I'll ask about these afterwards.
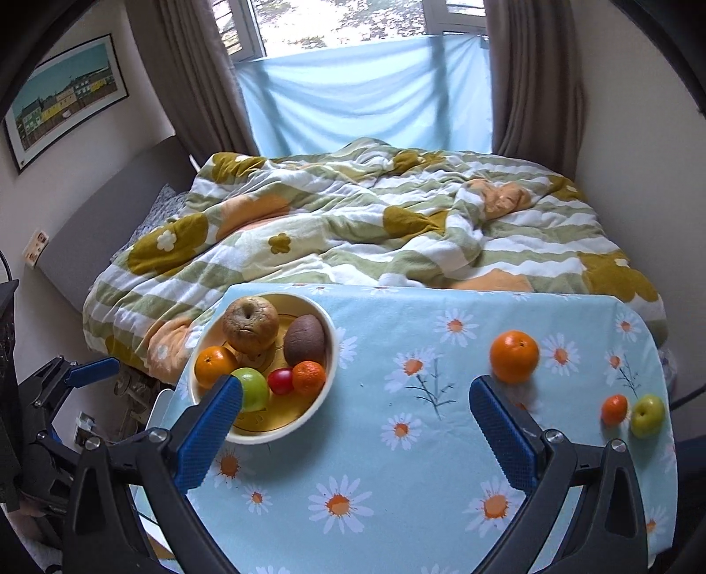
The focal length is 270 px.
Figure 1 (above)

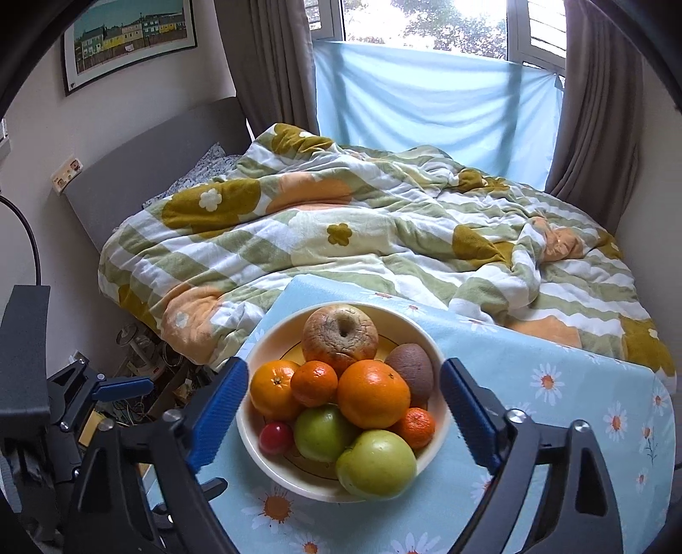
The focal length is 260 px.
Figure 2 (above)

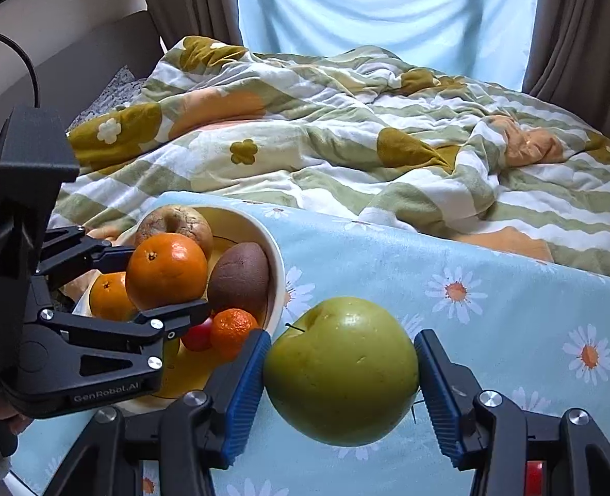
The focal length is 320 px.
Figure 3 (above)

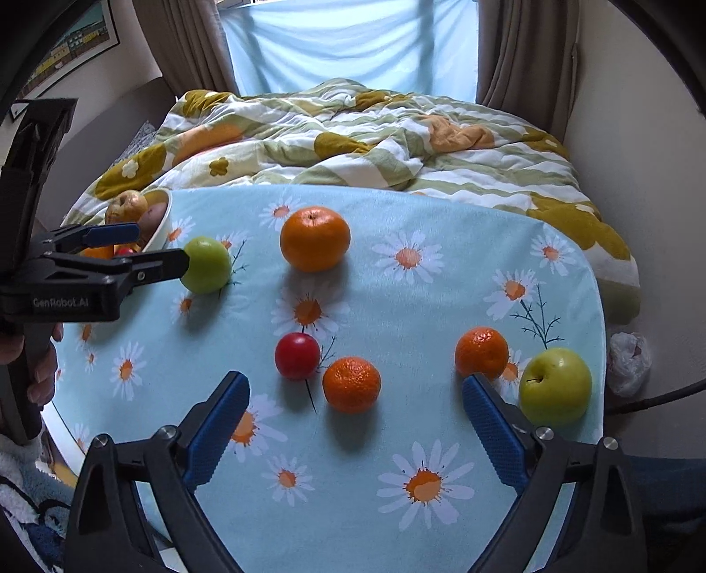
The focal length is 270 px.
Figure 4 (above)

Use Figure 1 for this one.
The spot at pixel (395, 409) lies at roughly 26.6 cm from the camera.
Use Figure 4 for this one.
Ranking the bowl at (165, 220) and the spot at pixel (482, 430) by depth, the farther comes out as the bowl at (165, 220).
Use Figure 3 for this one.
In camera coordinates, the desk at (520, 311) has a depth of 22.4 cm.
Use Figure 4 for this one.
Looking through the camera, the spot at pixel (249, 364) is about 19.4 cm away.
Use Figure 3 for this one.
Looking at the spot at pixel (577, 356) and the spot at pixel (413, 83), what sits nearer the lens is the spot at pixel (577, 356).
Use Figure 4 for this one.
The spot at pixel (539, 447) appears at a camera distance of 5.9 cm.
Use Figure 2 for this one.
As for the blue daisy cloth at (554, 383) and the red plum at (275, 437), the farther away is the blue daisy cloth.
